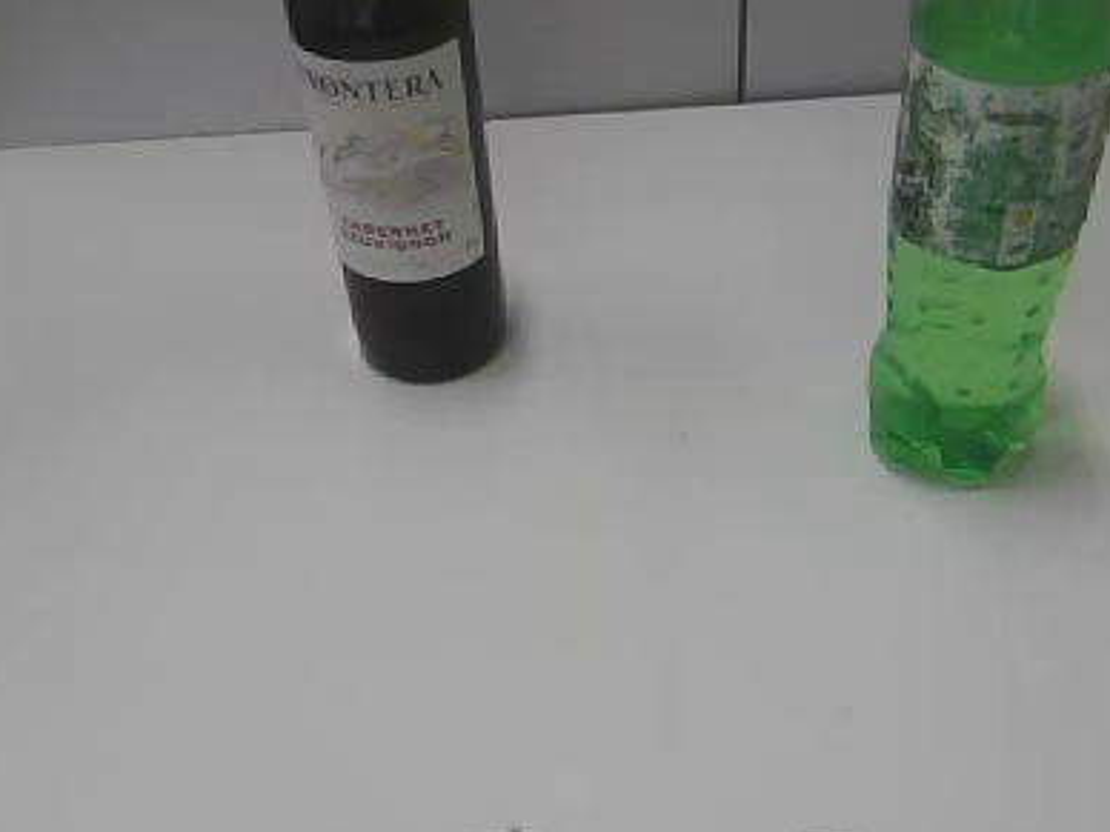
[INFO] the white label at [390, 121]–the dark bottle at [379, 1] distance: 3.8 centimetres.
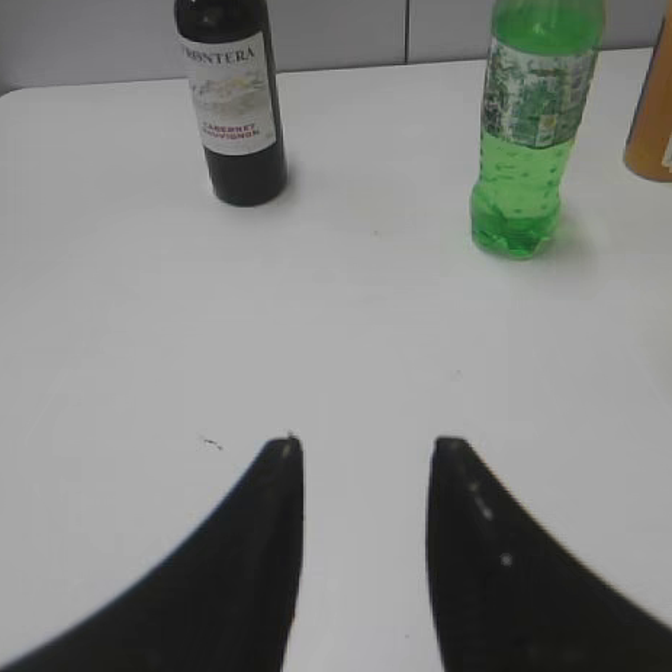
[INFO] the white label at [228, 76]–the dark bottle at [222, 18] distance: 3.7 centimetres.
